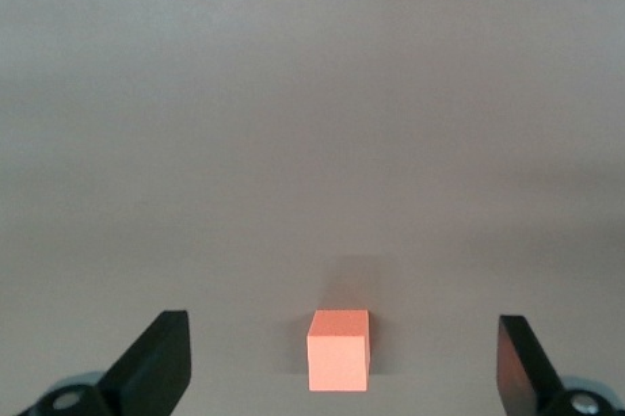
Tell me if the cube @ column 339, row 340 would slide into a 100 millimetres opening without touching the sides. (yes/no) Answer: yes
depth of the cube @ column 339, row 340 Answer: 548 millimetres
